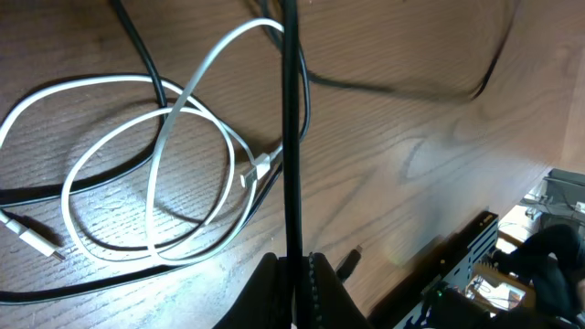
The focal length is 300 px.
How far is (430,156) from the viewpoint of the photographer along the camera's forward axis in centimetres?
36.2

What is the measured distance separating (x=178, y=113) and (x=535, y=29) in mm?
539

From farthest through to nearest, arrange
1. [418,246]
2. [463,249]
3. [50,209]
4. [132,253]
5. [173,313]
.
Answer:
[463,249] > [418,246] > [173,313] > [132,253] > [50,209]

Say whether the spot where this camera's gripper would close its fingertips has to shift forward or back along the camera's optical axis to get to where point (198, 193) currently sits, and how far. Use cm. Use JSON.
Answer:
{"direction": "forward", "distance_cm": 10.8}

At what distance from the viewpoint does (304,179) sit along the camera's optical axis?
0.255m

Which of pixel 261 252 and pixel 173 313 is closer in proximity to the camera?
pixel 173 313

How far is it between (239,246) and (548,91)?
638 mm

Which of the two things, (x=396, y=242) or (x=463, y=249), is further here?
(x=463, y=249)

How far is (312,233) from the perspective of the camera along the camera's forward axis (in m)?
0.278

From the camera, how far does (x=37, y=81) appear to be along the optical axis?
0.463ft

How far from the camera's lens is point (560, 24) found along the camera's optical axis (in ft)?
1.625

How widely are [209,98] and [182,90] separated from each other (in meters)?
0.018

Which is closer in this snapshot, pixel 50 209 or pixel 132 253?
pixel 50 209

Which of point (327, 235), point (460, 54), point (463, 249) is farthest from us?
point (463, 249)

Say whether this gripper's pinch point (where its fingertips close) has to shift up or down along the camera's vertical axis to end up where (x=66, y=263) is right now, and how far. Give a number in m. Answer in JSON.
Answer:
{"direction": "down", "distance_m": 0.022}

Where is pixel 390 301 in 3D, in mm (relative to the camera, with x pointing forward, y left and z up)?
(399, -129, -183)

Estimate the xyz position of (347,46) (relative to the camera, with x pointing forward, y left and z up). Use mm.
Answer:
(246, -44, 99)

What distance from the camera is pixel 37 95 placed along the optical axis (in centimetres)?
14.0

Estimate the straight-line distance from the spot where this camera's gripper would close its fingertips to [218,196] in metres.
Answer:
0.130

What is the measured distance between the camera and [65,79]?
147 millimetres

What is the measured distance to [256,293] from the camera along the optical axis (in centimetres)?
6.7

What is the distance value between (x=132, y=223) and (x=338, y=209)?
0.179 metres

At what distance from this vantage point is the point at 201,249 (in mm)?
215

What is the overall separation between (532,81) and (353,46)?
42.4 cm

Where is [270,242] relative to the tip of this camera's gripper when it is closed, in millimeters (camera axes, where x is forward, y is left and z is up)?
(156, 20, -32)

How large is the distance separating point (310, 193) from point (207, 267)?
0.103 m

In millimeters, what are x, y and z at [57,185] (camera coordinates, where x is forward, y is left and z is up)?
(156, 126, -11)
